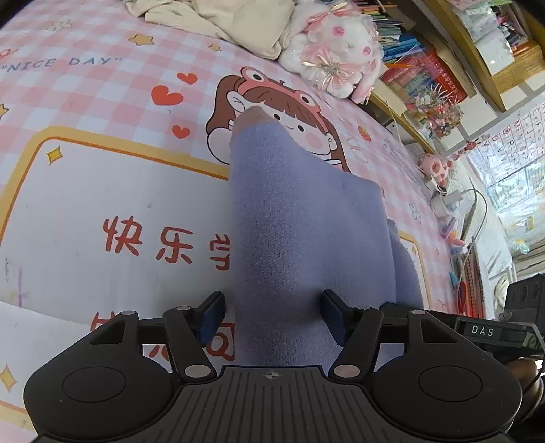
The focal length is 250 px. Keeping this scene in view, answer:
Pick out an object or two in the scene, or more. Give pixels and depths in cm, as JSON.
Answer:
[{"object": "beige garment", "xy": [235, 20], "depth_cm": 28.7}, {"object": "pink checked cartoon mat", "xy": [102, 190], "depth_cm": 14.3}, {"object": "white-and-pink plush toy", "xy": [337, 55], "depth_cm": 33.3}, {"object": "folded lavender knit garment", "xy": [300, 218], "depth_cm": 15.3}]

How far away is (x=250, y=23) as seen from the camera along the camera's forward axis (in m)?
0.29

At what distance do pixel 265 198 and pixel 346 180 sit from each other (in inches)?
3.66

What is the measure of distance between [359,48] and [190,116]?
1.020 ft

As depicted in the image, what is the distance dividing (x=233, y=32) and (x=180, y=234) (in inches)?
13.24

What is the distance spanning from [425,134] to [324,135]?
0.48 meters

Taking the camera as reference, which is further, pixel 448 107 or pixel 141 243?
pixel 448 107

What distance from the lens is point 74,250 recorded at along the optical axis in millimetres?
120

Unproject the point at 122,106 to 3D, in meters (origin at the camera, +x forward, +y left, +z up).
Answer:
(0.173, 0.132, 0.113)

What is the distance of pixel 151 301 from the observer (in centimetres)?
13.8

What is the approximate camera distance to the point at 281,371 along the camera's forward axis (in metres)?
0.06

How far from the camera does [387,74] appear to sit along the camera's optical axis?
462 mm

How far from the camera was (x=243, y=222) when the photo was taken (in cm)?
14.4

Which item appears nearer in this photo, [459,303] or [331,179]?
[331,179]

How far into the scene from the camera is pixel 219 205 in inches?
7.58

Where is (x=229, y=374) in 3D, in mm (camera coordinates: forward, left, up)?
(61, 12, -37)

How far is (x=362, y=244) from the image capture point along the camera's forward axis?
0.19 meters

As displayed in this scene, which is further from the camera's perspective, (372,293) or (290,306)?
(372,293)
